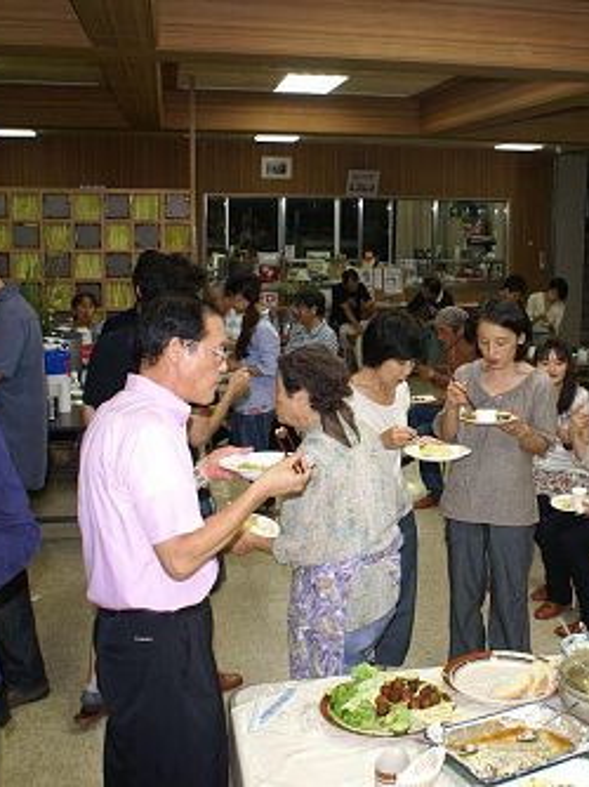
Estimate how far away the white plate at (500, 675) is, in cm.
253.1
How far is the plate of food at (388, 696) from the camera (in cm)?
234.6
